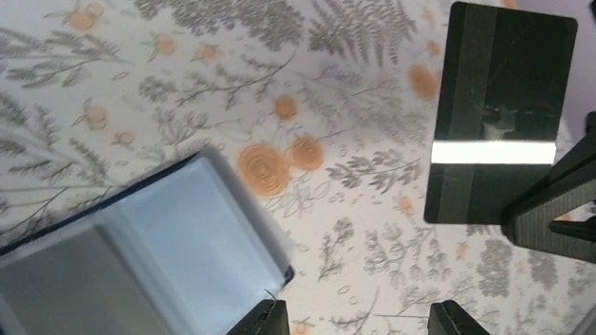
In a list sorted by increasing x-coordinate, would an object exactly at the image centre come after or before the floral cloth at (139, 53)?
After.
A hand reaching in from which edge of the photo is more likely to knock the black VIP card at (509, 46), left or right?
Right.
